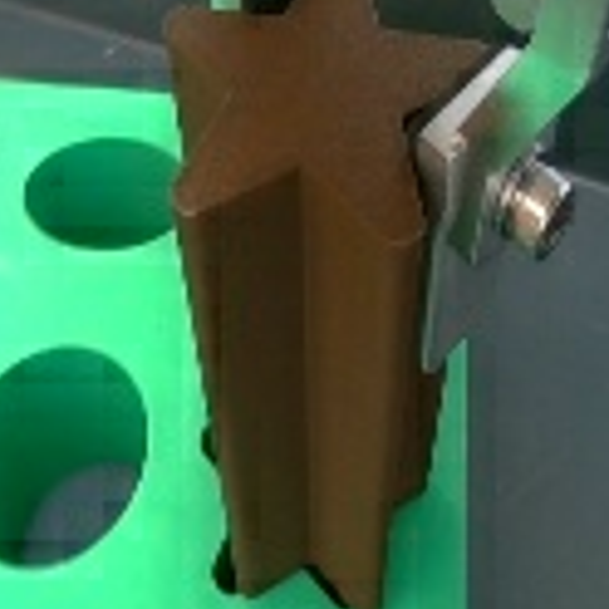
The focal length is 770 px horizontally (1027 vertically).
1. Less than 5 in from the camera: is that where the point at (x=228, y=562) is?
no
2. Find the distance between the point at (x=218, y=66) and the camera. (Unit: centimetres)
The distance from the camera to the point at (x=218, y=66) is 13.6 cm.
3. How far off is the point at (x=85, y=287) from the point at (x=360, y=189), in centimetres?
Straight-line distance, the point at (x=360, y=189) to the point at (x=85, y=287): 14.8 cm.
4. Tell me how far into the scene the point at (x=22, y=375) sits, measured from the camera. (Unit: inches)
The depth of the point at (x=22, y=375) is 9.1 in.
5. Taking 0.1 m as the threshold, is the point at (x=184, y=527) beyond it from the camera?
yes
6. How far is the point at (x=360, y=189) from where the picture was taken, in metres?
The point at (x=360, y=189) appears at a camera distance of 0.115 m.
